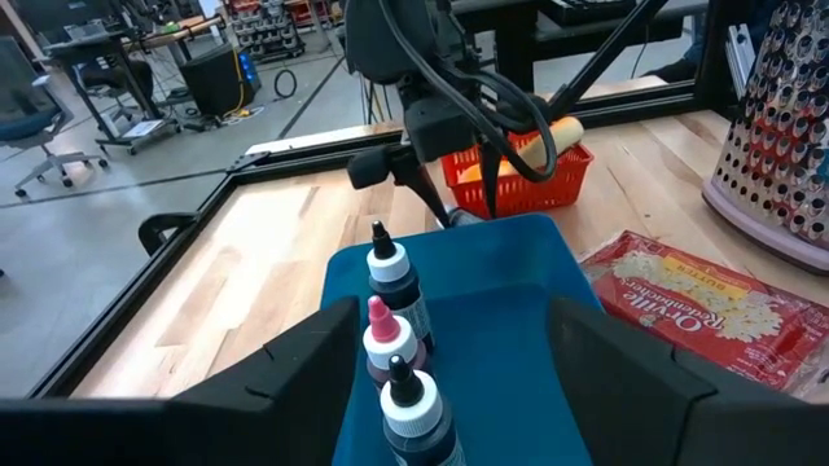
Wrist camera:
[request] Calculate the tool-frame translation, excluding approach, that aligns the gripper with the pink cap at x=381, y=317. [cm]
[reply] 2.9 centimeters left, then 5.7 centimeters down
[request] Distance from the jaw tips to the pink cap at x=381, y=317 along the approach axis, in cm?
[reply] roughly 9.1 centimeters
